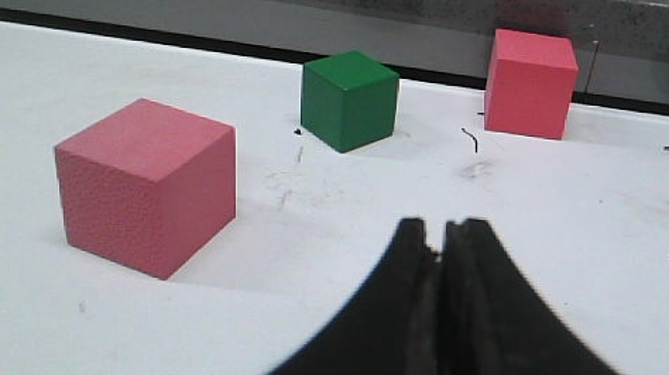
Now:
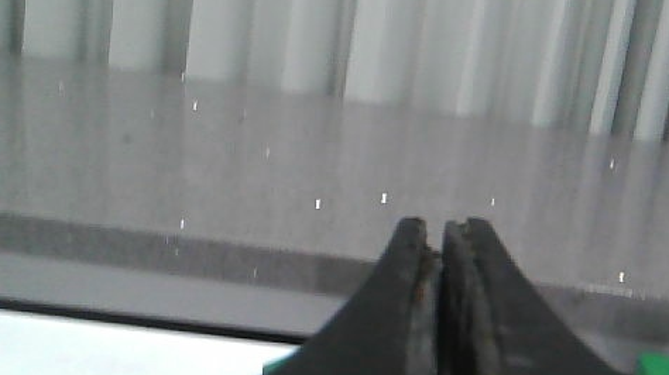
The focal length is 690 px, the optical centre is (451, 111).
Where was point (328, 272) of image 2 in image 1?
out of view
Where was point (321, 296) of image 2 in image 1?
[359, 12]
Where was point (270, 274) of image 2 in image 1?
out of view
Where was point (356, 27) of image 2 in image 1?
out of view
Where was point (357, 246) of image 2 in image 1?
out of view
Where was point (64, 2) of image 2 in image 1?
out of view
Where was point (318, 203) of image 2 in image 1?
out of view
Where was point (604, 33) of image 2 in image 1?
out of view
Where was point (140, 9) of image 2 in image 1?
out of view
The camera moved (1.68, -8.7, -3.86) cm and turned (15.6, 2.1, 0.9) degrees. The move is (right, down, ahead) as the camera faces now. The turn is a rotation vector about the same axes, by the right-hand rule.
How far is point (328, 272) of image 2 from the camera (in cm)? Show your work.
Same point in image 1: out of view, so can't triangulate
Depth ≈ 59.6 cm
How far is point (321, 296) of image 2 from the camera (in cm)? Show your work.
Same point in image 1: (359, 12)
Lens distortion: small
With the camera's turn undone = (359, 12) rotated by (-15.6, -2.1, -0.9) degrees = (333, 203)
Shift in y = 203 - 296 = -93 px
Pixels from centre = 203 - 111 = 92 px
Depth = (focal length × move down - pixels from centre × move ahead) / shift = (690 × (-8.7) - 92 × (-3.86)) / (-93) = (-6003 - (-355.12)) / (-93) = -5647.88 / (-93) = 60.7 cm
